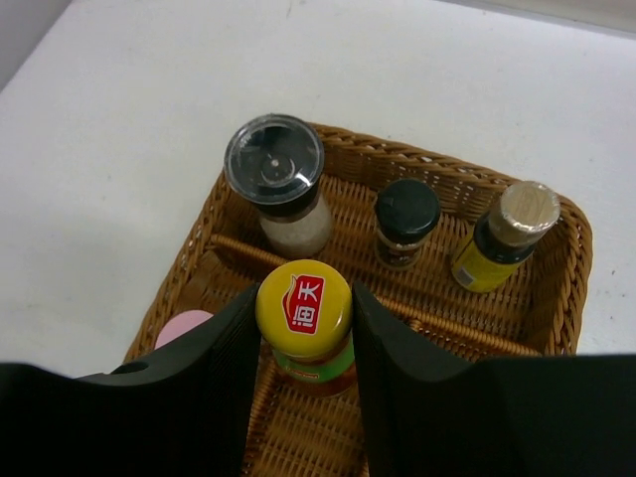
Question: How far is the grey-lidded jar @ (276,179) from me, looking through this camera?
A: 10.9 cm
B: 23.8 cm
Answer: B: 23.8 cm

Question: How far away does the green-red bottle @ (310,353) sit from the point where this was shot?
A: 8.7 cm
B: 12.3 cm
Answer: B: 12.3 cm

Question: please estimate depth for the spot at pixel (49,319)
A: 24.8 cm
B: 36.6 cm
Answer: B: 36.6 cm

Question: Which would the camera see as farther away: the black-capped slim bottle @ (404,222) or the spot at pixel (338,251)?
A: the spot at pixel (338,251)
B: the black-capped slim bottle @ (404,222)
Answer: A: the spot at pixel (338,251)

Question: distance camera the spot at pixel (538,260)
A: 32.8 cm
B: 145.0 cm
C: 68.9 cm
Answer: A: 32.8 cm

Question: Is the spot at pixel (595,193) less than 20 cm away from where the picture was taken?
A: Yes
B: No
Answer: B: No

